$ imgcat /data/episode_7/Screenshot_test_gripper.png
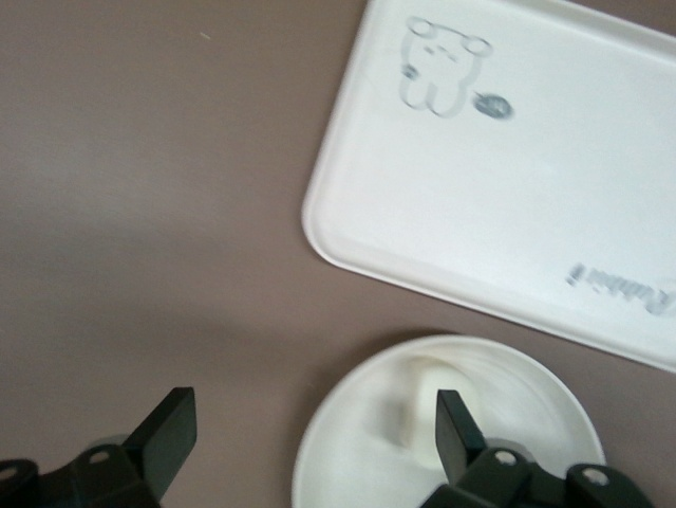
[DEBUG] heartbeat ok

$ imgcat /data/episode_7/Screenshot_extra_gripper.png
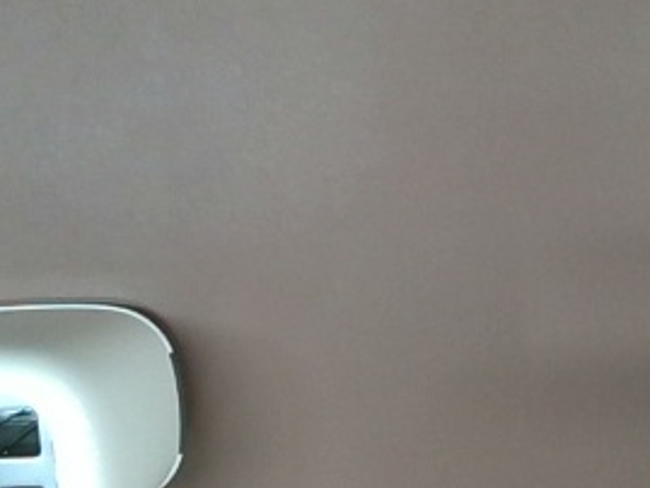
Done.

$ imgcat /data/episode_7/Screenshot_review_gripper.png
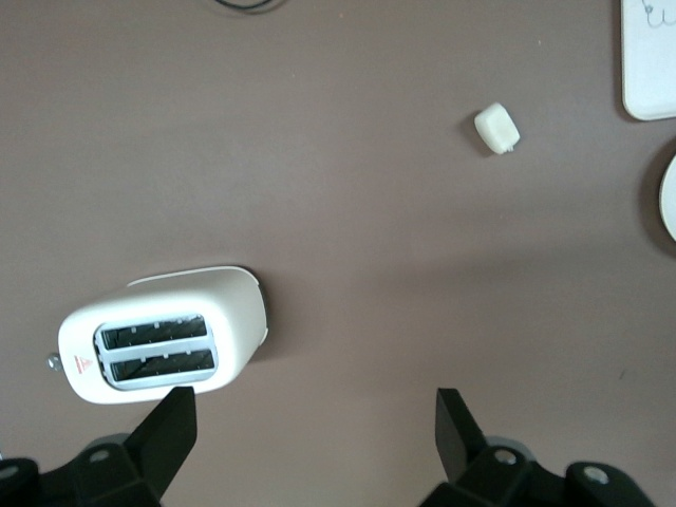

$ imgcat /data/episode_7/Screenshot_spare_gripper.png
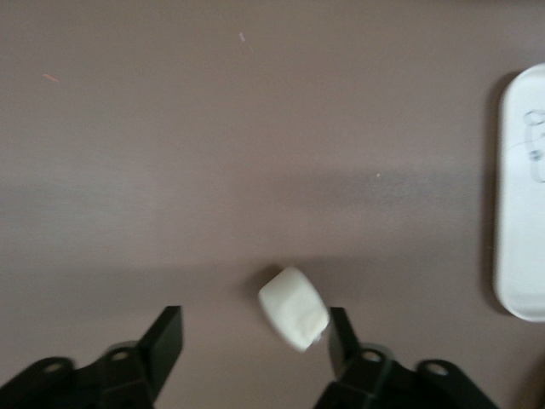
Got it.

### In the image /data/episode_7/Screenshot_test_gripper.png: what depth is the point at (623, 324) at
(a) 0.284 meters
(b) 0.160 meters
(a) 0.284 meters

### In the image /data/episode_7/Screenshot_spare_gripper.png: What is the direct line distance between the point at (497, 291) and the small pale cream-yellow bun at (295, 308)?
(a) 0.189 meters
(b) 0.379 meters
(a) 0.189 meters

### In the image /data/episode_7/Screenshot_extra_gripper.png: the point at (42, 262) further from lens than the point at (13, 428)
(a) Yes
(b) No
(a) Yes

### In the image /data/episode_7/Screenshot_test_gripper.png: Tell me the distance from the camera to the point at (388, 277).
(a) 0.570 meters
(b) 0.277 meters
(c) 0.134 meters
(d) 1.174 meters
(b) 0.277 meters

